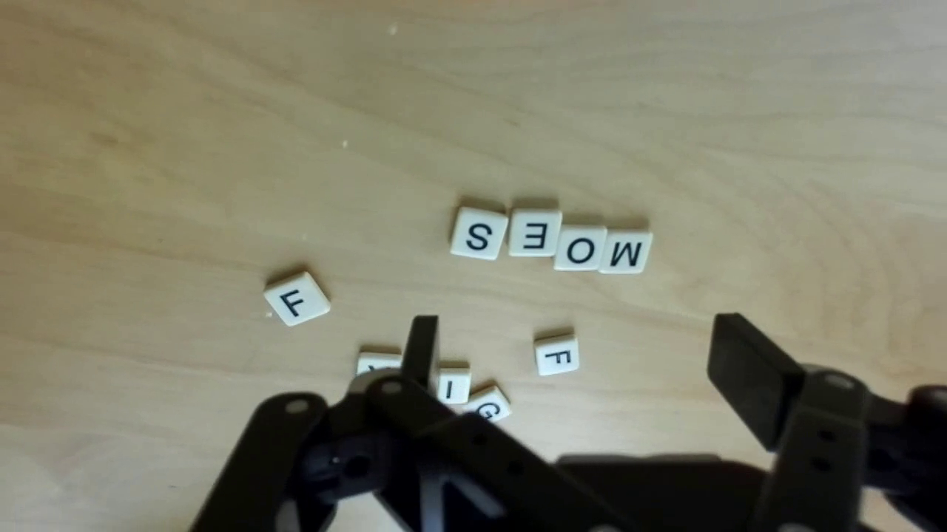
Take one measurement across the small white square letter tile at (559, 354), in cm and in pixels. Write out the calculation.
Physical size ≈ 1.9 cm
Opposite edges: (536, 359), (578, 351)
Size in the image = √((578 - 536)² + (359 - 351)²) = 43 px
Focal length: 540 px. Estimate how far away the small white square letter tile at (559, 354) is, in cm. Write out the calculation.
Distance = focal length × physical size / size in the image = 540 × 1.9 / 43 = 23.9 cm
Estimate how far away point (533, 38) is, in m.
0.170
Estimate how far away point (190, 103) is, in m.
0.168
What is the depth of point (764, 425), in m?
0.135
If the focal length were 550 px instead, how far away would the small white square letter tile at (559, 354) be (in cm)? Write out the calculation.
Distance = focal length × physical size / size in the image = 550 × 1.9 / 43 = 24.3 cm
